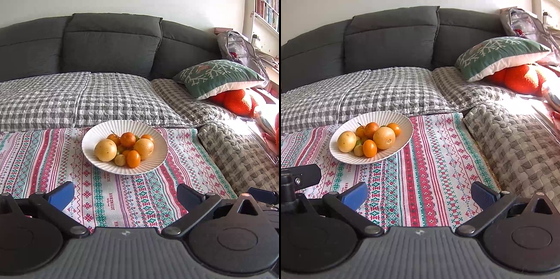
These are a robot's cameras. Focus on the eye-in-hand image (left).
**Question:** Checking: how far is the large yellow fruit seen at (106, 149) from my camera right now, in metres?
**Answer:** Approx. 0.33 m

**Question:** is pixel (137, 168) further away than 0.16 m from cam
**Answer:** Yes

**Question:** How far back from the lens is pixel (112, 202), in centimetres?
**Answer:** Approx. 29 cm

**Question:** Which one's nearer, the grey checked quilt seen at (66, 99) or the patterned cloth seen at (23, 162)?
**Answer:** The patterned cloth

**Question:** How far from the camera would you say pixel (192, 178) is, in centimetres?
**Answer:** Approx. 37 cm

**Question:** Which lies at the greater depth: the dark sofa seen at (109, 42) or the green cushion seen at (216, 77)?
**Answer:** The dark sofa

